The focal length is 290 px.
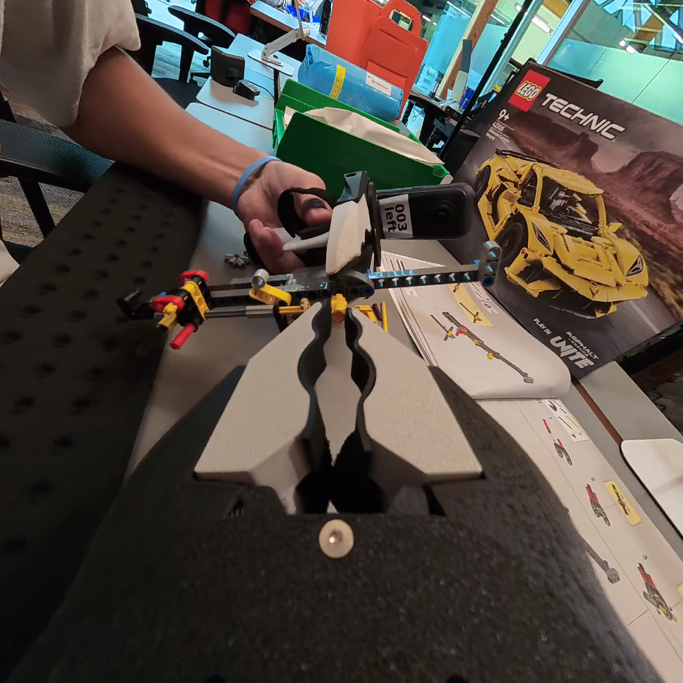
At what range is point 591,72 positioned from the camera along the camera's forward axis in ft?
12.270

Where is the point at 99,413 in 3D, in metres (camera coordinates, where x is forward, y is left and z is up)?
(0.159, 0.135, -0.040)

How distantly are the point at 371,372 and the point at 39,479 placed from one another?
16.4 cm

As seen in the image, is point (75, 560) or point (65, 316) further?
point (65, 316)

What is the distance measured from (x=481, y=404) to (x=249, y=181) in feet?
1.050

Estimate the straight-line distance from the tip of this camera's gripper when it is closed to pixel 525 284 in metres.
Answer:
0.417

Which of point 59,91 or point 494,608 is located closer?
point 494,608

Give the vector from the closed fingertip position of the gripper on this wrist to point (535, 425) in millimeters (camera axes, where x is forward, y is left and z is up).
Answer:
(157, -210, -106)

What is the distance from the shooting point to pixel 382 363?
3.84 inches

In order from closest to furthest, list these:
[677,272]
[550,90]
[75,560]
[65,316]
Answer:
[75,560] → [65,316] → [677,272] → [550,90]

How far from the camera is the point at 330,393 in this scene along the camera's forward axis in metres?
0.248

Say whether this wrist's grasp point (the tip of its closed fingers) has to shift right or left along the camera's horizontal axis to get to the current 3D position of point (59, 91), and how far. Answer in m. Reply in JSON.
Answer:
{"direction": "left", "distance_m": 0.245}

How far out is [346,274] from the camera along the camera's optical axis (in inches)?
6.23

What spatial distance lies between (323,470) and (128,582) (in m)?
0.170

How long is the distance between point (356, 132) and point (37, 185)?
662 millimetres

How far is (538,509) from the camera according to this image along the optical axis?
0.188ft

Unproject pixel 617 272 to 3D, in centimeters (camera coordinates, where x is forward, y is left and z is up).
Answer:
(36.0, -34.6, 8.7)

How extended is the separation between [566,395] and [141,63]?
137.8 centimetres

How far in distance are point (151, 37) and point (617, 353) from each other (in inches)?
53.13

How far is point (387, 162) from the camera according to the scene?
0.474m

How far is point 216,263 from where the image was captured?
0.299m

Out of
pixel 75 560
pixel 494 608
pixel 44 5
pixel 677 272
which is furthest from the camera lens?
pixel 677 272

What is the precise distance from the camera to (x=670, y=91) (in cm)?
306.1

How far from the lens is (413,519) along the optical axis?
52mm

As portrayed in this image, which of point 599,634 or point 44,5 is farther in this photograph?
point 44,5

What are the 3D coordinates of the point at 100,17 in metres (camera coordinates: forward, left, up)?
(0.235, 0.198, 0.266)

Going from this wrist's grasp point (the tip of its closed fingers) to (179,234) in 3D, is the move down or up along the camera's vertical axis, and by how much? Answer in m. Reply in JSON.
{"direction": "up", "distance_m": 0.087}
